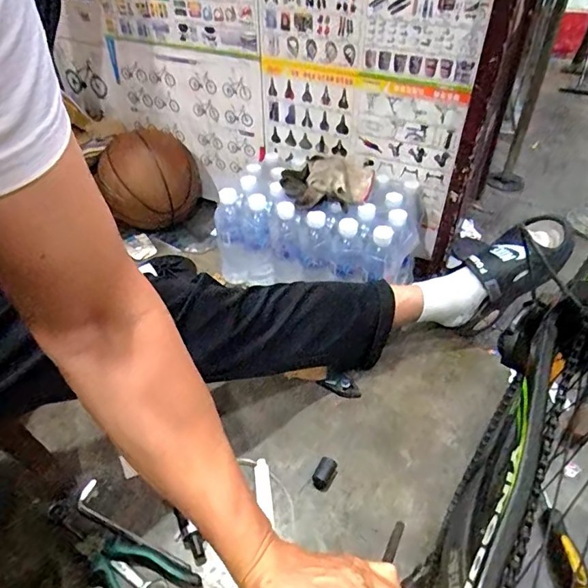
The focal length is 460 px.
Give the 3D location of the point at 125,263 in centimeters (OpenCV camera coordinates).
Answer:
(-12.3, -2.2, 33.6)

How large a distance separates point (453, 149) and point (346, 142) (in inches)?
8.40

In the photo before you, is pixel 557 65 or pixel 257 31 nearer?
pixel 257 31

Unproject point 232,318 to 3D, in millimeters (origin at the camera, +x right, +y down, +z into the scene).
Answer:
(-88, 35, 664)

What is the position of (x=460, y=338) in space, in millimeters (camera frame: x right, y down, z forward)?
(320, 86, 887)

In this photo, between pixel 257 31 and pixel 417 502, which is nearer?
pixel 417 502

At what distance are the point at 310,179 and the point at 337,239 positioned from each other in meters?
0.118

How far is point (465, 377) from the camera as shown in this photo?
0.818m

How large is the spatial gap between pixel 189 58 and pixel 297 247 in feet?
1.629

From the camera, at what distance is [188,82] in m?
1.035

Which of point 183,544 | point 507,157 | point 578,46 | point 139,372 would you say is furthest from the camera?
point 578,46

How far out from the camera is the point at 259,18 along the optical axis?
0.865 metres

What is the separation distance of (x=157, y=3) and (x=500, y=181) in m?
1.004

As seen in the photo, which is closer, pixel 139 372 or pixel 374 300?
pixel 139 372

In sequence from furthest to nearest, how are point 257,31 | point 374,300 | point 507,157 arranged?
1. point 507,157
2. point 257,31
3. point 374,300

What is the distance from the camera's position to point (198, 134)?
1111mm

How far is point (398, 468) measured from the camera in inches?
28.09

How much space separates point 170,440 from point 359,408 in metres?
0.485

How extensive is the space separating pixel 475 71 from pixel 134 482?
82.6cm

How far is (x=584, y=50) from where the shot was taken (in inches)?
73.16

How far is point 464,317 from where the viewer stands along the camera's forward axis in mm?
848

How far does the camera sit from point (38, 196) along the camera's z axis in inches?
10.71

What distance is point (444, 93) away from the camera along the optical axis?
80.4 cm
